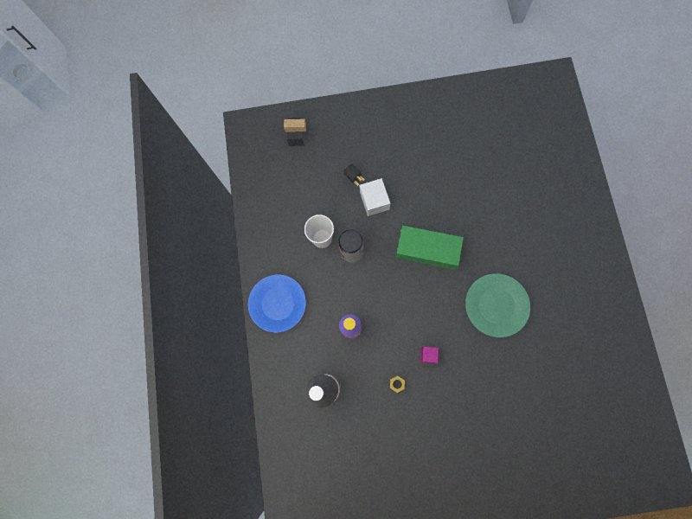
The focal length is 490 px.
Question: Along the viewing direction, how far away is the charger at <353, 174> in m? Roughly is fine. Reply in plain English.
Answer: About 1.4m.

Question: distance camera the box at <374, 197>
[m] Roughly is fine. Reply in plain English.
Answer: The box at <374, 197> sits about 1.4m away.

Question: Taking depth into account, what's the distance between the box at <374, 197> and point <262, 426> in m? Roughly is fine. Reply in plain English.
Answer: About 0.7m.

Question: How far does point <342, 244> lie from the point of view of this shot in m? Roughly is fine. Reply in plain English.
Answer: Approximately 1.3m.

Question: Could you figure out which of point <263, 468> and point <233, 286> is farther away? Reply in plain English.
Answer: Point <233, 286> lies farther out.

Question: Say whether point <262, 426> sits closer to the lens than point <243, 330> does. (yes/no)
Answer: Yes.

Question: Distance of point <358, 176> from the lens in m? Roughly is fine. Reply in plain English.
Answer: Roughly 1.4m from the viewpoint.

